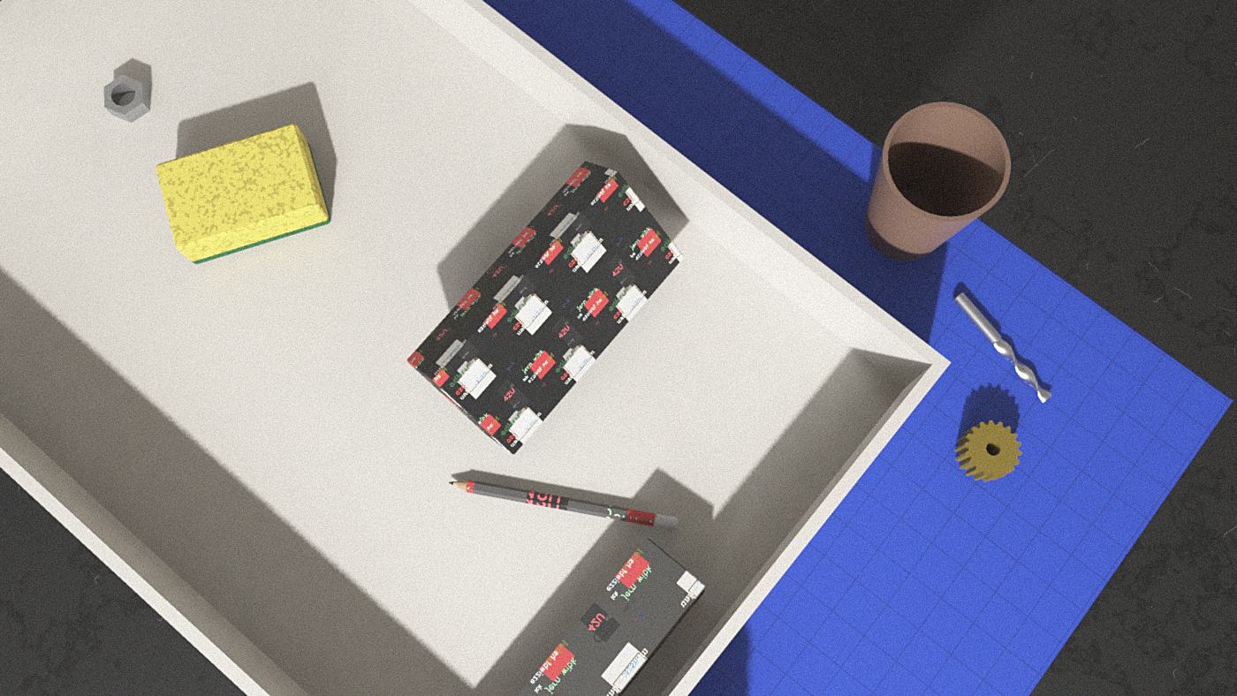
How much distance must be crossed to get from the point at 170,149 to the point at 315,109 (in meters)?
0.101

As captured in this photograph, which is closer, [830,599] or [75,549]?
[830,599]

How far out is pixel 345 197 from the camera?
80.7cm

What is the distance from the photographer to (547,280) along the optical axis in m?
0.716

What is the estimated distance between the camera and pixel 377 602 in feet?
2.445

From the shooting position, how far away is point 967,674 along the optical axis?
0.737m

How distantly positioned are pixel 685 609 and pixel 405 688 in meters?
0.180

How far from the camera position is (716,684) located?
736 millimetres

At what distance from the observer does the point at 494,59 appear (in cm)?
81.4

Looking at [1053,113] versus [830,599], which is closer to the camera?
[830,599]

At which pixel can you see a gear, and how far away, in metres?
(996,446), 0.752 metres

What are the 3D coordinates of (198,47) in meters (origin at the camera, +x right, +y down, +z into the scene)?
(-0.291, -0.208, 0.833)

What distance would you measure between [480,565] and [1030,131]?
4.289 feet

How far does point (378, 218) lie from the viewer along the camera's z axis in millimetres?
803

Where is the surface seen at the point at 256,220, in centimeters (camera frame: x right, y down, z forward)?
(-23.1, -8.1, 76.8)

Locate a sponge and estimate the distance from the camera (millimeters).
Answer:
[242,194], 772 millimeters

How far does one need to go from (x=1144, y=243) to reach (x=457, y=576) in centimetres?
132.8

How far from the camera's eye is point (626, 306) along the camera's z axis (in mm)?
756

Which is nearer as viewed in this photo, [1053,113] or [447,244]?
[447,244]
